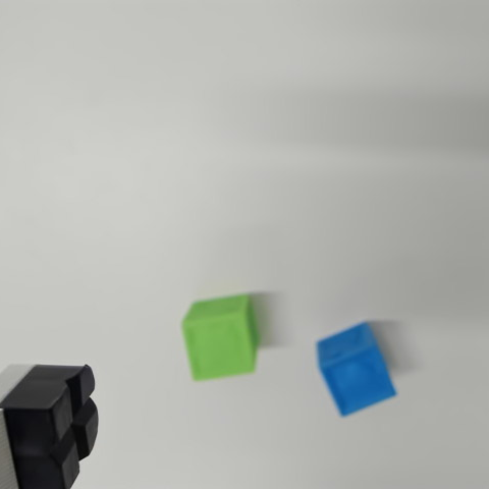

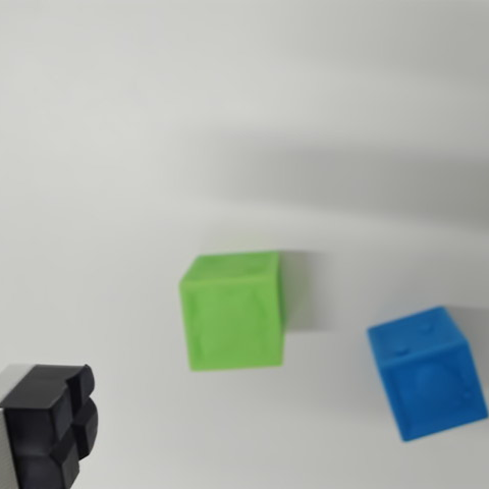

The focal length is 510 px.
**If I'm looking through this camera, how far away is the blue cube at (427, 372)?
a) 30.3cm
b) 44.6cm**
a) 30.3cm

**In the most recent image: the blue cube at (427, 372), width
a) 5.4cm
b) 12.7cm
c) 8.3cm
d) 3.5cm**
a) 5.4cm

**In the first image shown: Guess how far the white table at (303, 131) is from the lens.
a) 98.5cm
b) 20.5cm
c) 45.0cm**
c) 45.0cm

